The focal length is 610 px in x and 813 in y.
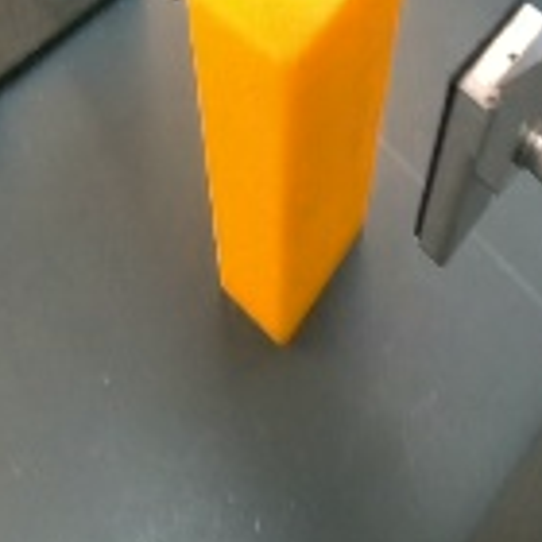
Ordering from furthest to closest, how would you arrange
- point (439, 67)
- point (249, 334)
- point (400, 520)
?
point (439, 67) > point (249, 334) > point (400, 520)

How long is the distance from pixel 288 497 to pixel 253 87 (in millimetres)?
100

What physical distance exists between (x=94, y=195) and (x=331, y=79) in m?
0.120

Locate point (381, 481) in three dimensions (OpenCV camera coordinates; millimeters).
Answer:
(33, 47, 185)

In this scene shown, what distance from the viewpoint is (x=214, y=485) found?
0.185m

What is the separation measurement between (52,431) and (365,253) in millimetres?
111

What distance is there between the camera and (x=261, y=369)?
19.8cm

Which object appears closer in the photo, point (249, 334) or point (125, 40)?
point (249, 334)

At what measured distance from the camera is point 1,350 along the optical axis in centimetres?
20.1

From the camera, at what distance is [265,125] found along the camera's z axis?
0.129 metres

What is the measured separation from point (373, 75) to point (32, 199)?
135 millimetres

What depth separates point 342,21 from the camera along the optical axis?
0.122 meters

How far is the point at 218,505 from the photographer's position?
0.183 metres

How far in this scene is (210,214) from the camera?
219 mm

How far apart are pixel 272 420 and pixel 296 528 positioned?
0.025 m

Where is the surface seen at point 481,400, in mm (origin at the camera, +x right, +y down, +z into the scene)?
(67, 31, 194)

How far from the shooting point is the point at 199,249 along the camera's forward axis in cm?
21.4

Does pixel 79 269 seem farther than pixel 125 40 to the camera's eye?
No

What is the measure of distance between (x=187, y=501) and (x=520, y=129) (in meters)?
0.125

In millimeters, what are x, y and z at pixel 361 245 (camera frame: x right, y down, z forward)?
(32, -7, 214)

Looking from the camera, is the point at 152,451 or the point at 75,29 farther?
the point at 75,29

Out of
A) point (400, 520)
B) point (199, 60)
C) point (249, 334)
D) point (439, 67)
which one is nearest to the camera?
point (199, 60)

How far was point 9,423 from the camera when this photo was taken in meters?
0.192
